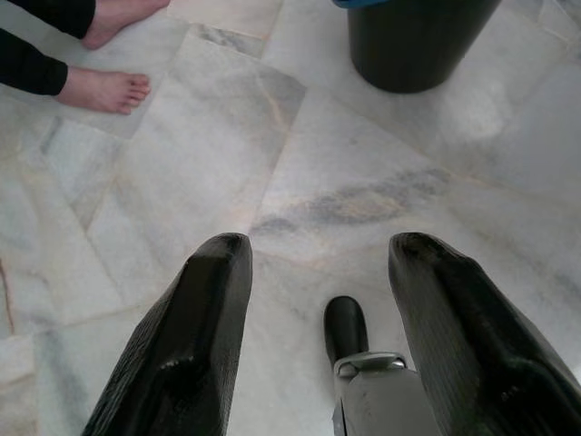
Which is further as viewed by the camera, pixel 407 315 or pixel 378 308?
pixel 378 308

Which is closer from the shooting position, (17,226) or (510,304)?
(510,304)

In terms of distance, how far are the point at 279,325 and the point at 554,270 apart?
49.3cm

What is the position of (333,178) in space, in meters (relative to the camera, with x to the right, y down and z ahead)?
(0.083, -0.073, 0.720)

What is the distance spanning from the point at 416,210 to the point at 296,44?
0.45m

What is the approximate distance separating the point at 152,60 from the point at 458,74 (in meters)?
0.68

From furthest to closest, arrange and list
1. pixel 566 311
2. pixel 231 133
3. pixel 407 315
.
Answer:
pixel 231 133
pixel 566 311
pixel 407 315

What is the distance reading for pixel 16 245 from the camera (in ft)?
2.56

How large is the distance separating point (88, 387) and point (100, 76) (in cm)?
63.9

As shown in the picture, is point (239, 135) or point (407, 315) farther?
point (239, 135)

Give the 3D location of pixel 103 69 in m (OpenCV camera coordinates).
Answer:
(-0.443, -0.348, 0.877)

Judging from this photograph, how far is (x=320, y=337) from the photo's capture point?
64.8 cm

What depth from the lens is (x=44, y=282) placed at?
0.75 m

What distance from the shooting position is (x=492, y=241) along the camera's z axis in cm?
65.9

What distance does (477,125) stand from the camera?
2.339 ft

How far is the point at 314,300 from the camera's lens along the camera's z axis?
0.66m

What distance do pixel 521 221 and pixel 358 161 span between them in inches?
12.39

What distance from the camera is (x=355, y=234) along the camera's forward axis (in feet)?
2.25

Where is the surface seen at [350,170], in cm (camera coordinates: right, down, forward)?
(11.7, -8.9, 72.0)

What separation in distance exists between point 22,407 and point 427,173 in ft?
2.88

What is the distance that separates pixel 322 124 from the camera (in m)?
0.76

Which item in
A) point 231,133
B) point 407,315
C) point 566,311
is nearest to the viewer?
point 407,315

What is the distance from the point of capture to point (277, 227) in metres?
0.71
